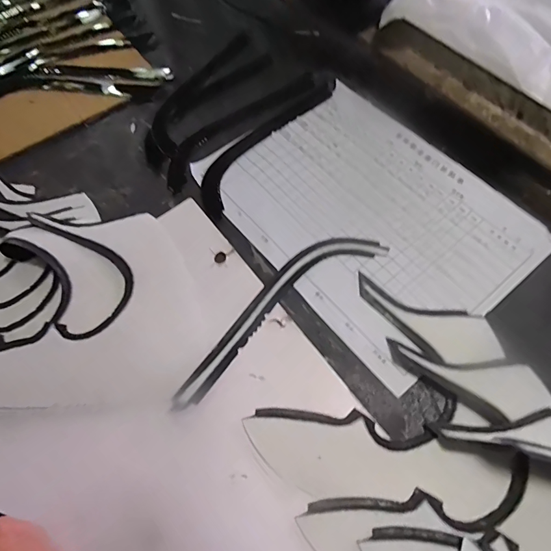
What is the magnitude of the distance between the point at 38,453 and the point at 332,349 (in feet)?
0.756

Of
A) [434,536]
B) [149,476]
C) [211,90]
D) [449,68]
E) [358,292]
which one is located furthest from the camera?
[211,90]

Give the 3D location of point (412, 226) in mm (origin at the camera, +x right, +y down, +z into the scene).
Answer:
(126, -45, 377)

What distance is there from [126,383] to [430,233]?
28.9 cm

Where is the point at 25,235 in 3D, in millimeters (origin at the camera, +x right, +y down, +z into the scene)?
(-222, -35, 363)

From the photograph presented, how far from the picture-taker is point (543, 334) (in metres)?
0.329

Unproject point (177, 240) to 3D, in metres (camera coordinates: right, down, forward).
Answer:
(-0.090, -0.032, 0.374)

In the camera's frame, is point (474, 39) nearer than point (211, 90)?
Yes

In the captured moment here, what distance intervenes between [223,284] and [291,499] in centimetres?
17.2

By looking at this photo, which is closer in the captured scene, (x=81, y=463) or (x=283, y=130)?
(x=81, y=463)

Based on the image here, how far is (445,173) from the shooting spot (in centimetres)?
40.2

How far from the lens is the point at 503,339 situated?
32.4 cm

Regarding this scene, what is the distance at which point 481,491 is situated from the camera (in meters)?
0.270

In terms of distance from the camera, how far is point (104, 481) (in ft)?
0.952

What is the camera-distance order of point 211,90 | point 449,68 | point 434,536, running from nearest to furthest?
point 434,536 < point 449,68 < point 211,90

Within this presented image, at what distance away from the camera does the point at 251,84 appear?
47.3 centimetres

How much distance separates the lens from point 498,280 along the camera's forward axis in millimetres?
348

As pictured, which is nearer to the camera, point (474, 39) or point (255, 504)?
point (255, 504)

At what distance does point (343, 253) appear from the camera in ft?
1.197

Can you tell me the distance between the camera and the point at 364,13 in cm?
42.5

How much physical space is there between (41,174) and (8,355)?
20.4 cm

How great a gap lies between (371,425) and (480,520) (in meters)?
0.085

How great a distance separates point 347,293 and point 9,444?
0.928 feet
